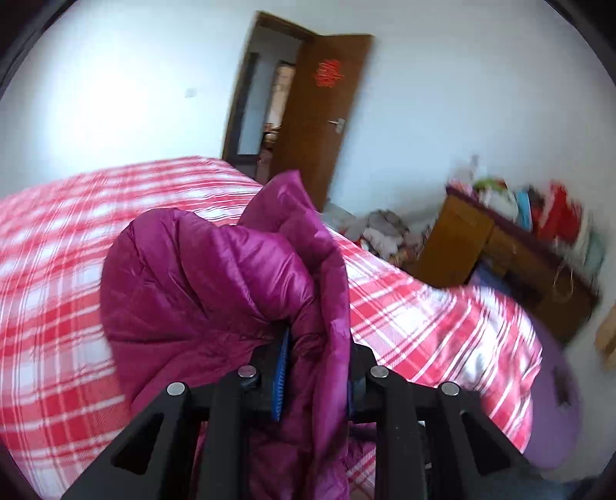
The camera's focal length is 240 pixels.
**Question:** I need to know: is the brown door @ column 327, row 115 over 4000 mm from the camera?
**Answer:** no

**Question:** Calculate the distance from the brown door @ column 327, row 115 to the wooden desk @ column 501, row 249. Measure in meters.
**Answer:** 1.921 m

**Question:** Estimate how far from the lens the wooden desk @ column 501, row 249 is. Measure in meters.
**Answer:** 0.946 m

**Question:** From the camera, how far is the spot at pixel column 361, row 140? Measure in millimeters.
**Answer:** 1916 mm

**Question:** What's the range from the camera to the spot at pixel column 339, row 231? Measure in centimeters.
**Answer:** 202.7 cm

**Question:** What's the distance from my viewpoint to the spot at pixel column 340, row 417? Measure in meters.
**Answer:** 0.070 m

